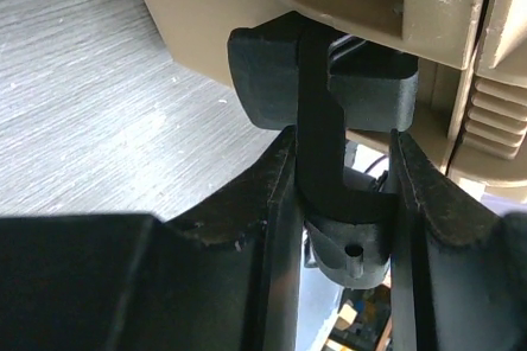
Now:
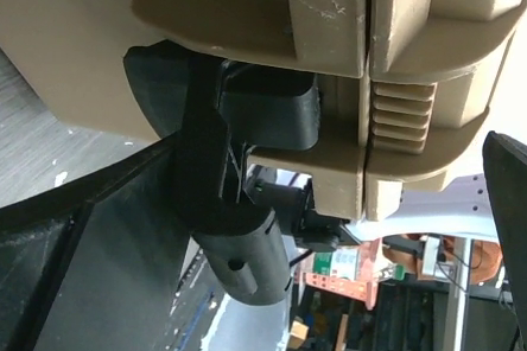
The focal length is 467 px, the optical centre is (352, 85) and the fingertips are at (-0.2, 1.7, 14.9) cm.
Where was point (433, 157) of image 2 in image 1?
[524, 166]
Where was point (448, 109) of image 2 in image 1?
out of view
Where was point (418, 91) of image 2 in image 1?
[522, 95]
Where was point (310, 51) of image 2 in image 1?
[417, 33]
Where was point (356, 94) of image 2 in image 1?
[455, 85]
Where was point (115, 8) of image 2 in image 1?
out of view
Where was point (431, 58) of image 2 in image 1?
out of view
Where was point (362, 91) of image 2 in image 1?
[463, 83]
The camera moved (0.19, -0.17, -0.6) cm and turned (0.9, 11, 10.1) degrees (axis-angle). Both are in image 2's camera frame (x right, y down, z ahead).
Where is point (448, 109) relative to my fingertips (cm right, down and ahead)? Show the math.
Same point in image 1: out of view, so can't triangulate
Depth ≈ 18.5 cm
Right of the camera = (x - centre x) · depth / focal length = (448 - 352) · 18.5 / 467 = 3.8 cm
Down from the camera = (y - centre y) · depth / focal length = (109 - 85) · 18.5 / 467 = 1.0 cm
Offset = (right, down, depth) - fingertips = (3.8, 1.0, 18.5) - (-0.2, 1.7, 14.9) = (4.0, -0.7, 3.6) cm
Between the fingers? no
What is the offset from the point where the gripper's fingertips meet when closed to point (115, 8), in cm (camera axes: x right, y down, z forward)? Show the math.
Same point in image 1: out of view, so can't triangulate
Depth ≈ 17.7 cm
Right of the camera = (x - centre x) · depth / focal length = (115 - 352) · 17.7 / 467 = -9.0 cm
Down from the camera = (y - centre y) · depth / focal length = (8 - 85) · 17.7 / 467 = -2.9 cm
Offset = (right, down, depth) - fingertips = (-9.0, -2.9, 17.7) - (-0.2, 1.7, 14.9) = (-8.8, -4.6, 2.8) cm
Between the fingers? no
